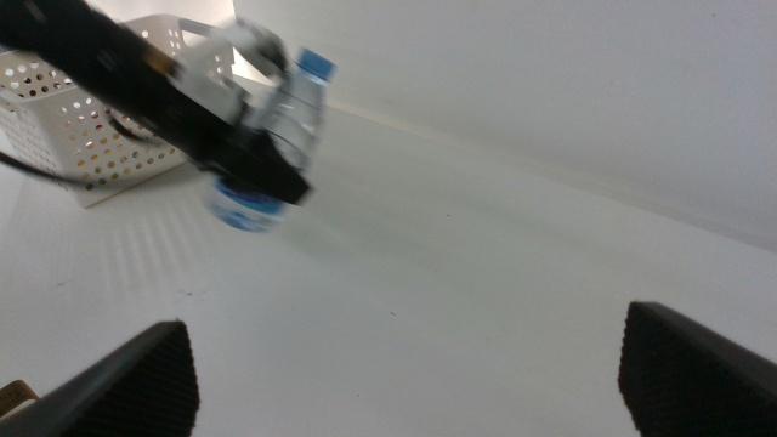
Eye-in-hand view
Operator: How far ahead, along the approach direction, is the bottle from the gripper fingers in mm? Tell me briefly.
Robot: 338 millimeters forward.
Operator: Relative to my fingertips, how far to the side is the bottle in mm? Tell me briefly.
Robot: About 126 millimeters left.
